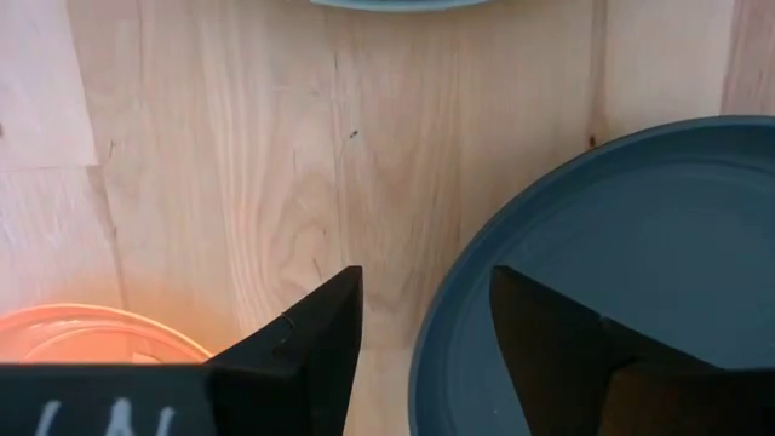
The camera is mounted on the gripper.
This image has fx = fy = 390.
Q1. Fingertips to the orange plate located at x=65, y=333, what's the distance?
A1. Roughly 16.7 centimeters.

